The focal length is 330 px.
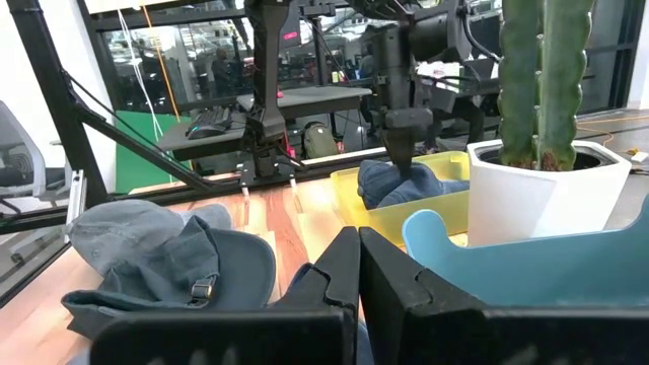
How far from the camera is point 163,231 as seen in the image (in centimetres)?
47.5

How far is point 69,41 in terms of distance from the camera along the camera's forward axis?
3496mm

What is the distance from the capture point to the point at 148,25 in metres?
4.227

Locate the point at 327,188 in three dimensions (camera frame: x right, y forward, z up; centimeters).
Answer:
(-0.8, 73.3, -0.8)

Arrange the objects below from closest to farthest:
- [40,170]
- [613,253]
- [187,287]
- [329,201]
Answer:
[613,253]
[187,287]
[329,201]
[40,170]

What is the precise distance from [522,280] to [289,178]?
0.554 metres

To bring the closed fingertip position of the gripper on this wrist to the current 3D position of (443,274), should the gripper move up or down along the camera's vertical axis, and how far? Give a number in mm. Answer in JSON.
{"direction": "down", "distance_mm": 63}

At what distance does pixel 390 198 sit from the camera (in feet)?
1.563

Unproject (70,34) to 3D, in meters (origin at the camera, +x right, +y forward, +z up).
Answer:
(-2.796, 3.492, 1.606)

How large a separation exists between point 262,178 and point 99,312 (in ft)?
1.572

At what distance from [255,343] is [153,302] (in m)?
0.405

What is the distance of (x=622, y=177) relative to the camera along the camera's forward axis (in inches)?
11.30

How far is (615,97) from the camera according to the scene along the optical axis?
4.546 m

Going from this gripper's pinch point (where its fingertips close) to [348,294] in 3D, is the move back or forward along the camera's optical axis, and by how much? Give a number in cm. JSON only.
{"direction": "back", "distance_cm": 4.7}

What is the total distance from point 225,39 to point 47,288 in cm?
439.3

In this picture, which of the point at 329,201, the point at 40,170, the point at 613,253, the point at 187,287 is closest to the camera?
the point at 613,253

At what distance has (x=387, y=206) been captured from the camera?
43.8 centimetres

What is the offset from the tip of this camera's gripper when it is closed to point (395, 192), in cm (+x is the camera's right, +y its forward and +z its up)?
(8.5, 37.4, 0.8)

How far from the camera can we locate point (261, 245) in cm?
39.7

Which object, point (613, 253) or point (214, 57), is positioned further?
point (214, 57)

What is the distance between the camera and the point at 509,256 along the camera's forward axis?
0.993 ft

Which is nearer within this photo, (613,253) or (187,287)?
(613,253)

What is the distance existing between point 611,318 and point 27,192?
153.47 inches

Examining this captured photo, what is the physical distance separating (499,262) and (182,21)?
5.048 meters

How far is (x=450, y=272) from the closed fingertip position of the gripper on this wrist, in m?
0.225

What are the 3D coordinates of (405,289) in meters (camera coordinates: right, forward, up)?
(0.015, 0.065, -0.021)
